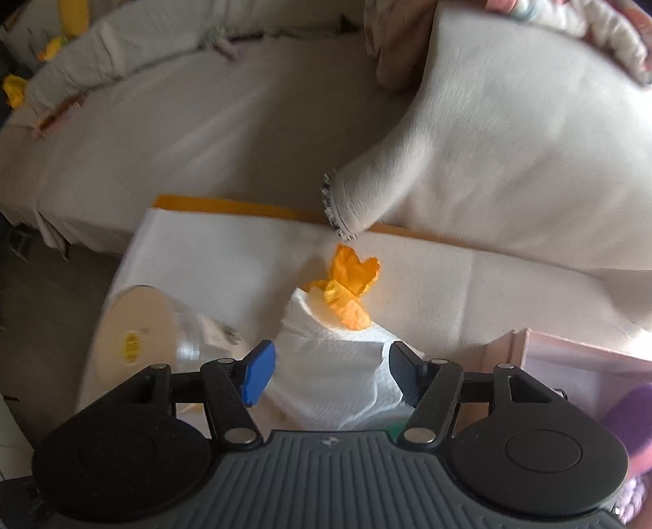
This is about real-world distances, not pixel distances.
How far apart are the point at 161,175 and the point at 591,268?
22.44 inches

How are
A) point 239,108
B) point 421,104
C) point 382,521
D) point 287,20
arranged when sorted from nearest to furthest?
1. point 382,521
2. point 421,104
3. point 239,108
4. point 287,20

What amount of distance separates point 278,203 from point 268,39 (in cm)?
53.8

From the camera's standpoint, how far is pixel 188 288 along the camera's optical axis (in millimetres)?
257

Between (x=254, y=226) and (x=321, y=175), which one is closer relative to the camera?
(x=254, y=226)

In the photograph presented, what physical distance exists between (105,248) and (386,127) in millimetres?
683

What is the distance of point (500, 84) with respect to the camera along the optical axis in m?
0.126

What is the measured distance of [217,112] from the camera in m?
0.459

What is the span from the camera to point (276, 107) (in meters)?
0.432

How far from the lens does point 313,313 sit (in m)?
0.183

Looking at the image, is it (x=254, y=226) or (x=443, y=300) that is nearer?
(x=443, y=300)

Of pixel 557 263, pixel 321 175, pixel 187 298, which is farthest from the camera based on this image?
pixel 321 175

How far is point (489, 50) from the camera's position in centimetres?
13.8

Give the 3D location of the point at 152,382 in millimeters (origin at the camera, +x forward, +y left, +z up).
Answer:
(74, 52, -31)

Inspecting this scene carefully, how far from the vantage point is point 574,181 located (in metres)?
0.125

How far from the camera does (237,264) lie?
0.840 ft

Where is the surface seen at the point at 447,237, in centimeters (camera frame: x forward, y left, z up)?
(22.3, -9.1, 3.0)

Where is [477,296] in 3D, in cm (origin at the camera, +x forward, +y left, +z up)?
(21.1, -11.1, -1.5)

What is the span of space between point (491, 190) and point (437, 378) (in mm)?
134

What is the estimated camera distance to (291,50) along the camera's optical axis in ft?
1.687

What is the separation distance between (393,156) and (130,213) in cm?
47.2

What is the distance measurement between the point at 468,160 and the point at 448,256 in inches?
3.58
